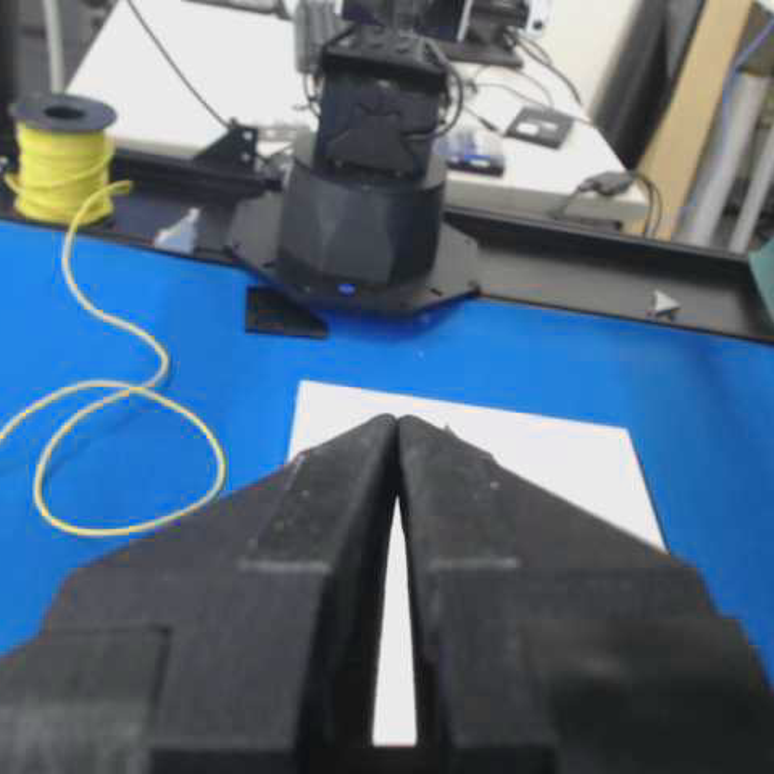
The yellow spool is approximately 7cm in width.
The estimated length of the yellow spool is 10cm.
